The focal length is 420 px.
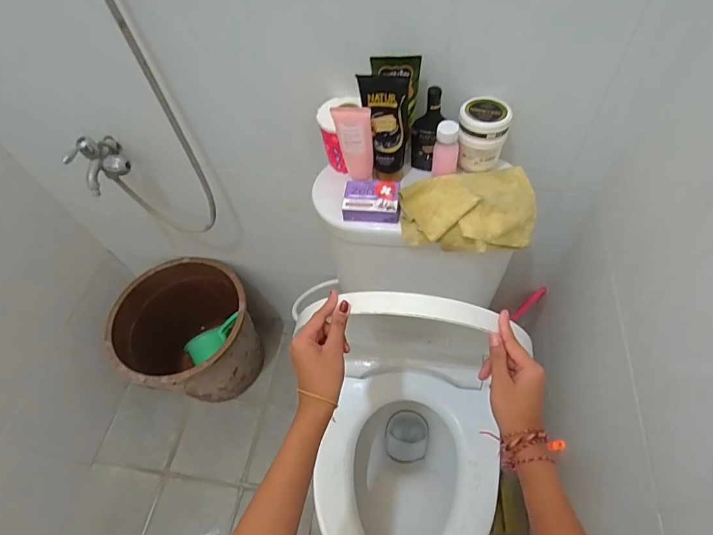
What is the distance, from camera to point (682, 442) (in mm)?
500

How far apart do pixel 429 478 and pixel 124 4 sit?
3.640 ft

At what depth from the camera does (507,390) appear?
1.474ft

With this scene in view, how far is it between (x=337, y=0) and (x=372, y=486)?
95.0 centimetres

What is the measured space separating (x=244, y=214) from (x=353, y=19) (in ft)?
1.711

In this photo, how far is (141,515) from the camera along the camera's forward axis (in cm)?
126.3

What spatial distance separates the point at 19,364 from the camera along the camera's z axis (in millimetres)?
1166

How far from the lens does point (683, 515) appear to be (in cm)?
48.0

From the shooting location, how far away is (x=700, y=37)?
18.93 inches

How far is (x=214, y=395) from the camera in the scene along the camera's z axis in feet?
4.271

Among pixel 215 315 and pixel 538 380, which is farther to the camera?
pixel 215 315

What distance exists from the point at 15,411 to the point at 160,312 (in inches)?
16.52

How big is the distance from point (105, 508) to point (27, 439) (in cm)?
30.2

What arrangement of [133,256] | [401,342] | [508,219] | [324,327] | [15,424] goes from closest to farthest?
1. [324,327]
2. [508,219]
3. [401,342]
4. [15,424]
5. [133,256]

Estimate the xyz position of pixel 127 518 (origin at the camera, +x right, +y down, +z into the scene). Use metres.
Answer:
(-0.670, 0.738, 1.253)

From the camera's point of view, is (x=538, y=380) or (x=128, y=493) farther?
(x=128, y=493)

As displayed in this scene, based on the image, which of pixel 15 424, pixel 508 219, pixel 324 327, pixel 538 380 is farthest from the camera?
pixel 15 424

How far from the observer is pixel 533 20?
26.13 inches

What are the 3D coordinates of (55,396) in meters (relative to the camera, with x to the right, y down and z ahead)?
(-0.877, 0.376, 1.256)

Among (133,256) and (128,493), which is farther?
(133,256)

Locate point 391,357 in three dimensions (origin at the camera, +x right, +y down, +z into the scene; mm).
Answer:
(76, 190, 877)

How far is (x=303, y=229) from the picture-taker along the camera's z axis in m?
1.011

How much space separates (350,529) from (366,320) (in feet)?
1.272
